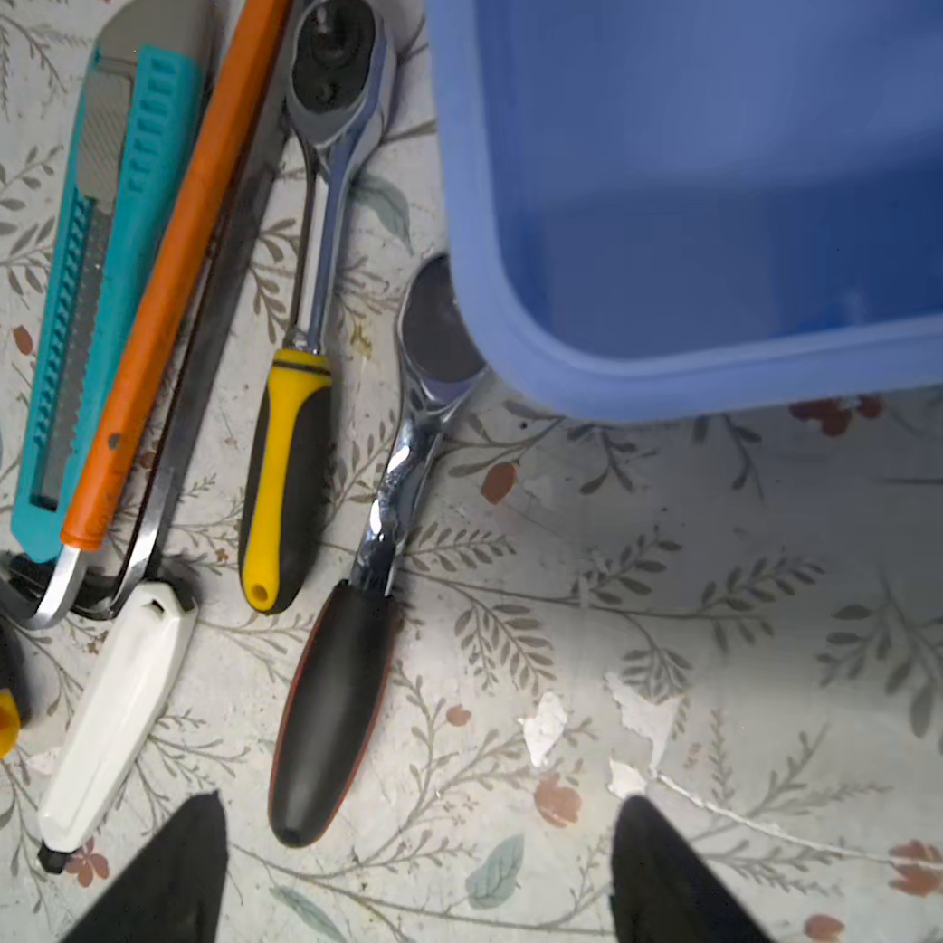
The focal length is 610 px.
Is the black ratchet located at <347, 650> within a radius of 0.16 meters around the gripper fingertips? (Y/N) Y
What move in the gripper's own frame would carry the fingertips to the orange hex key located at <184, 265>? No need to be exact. Shift 0.06 meters left, 0.06 meters up and 0.12 meters forward.
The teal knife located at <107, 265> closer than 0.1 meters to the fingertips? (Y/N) N
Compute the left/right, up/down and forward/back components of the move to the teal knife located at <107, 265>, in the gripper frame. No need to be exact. The fingertips will meet the teal knife located at <107, 265> after a gripper-frame move of 0.09 meters left, 0.06 meters up and 0.12 meters forward.
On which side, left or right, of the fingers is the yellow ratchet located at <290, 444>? Easy: left.
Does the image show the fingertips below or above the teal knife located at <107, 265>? The fingertips appear below the teal knife located at <107, 265> in the image.
